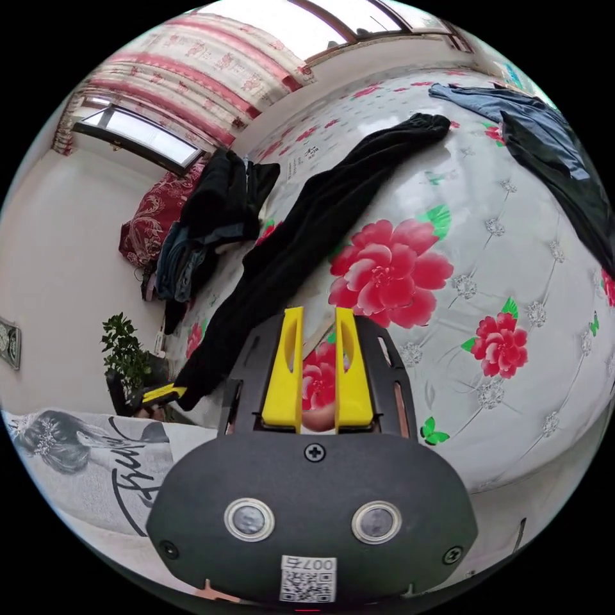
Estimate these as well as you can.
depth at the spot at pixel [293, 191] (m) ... 0.524
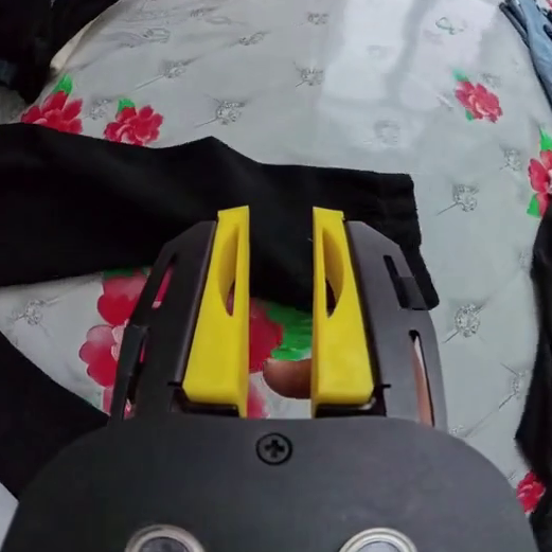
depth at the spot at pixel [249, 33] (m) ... 0.332
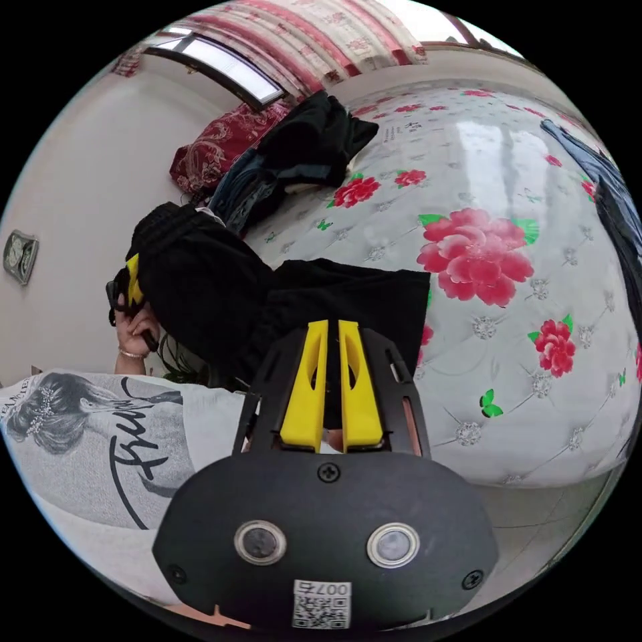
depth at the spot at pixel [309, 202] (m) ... 0.558
